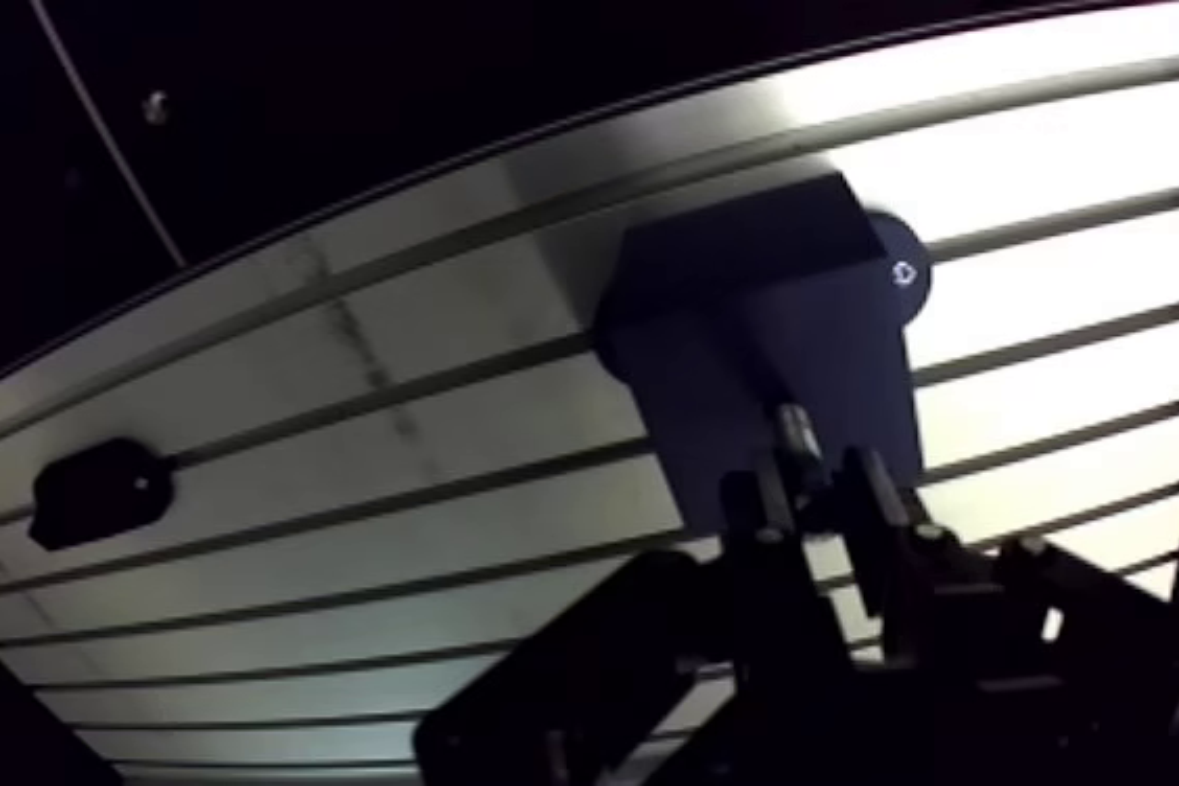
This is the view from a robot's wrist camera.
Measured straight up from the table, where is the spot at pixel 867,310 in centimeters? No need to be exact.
7 cm.

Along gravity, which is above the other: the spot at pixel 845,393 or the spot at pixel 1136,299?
The spot at pixel 845,393.

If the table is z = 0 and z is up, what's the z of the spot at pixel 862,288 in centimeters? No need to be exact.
7 cm.

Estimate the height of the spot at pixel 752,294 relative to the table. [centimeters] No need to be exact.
7 cm.

